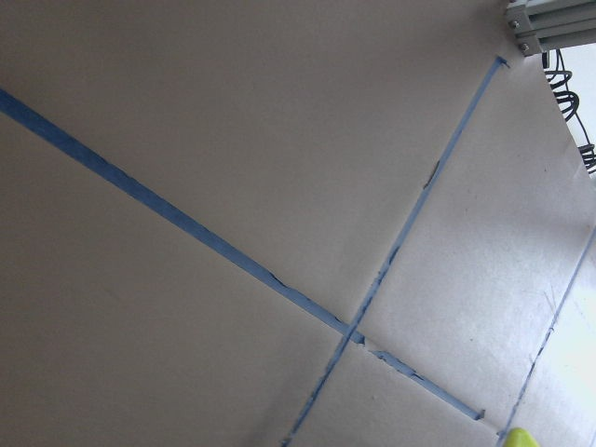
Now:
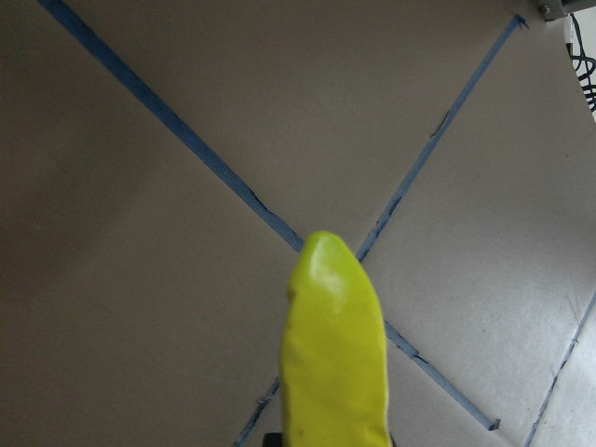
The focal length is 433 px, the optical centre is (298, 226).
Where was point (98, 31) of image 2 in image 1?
[41, 92]
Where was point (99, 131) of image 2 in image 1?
[51, 195]
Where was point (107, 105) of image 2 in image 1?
[57, 167]
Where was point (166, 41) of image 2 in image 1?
[115, 93]
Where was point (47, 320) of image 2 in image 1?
[13, 385]
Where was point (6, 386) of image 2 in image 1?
out of view
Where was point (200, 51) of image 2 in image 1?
[152, 99]
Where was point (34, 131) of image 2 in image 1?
out of view
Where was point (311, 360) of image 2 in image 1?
out of view
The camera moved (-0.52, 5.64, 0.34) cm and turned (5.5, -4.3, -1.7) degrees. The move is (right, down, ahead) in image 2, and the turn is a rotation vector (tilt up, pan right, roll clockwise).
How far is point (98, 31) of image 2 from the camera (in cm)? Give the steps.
Match in image 1: (41, 92)
Lens distortion: small
Without the rotation = (41, 92) rotated by (-5.5, 4.3, 1.7) degrees = (92, 134)
Shift in y = 134 − 31 = 103 px
Pixels from centre = 134 − 226 = -92 px
Depth = (focal length × move down − pixels from centre × move ahead) ÷ shift = (433 × 5.64 − (-92) × 0.34) ÷ 103 = (2442.12 − (-31.28)) ÷ 103 = 2473.4 ÷ 103 = 24.0 cm
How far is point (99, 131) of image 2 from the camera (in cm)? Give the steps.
Match in image 1: (51, 195)
Lens distortion: small
Without the rotation = (51, 195) rotated by (-5.5, 4.3, 1.7) degrees = (93, 230)
Shift in y = 230 − 131 = 99 px
Pixels from centre = 230 − 226 = 4 px
Depth = (focal length × move down − pixels from centre × move ahead) ÷ shift = (433 × 5.64 − 4 × 0.34) ÷ 99 = (2442.12 − 1.36) ÷ 99 = 2440.76 ÷ 99 = 24.7 cm
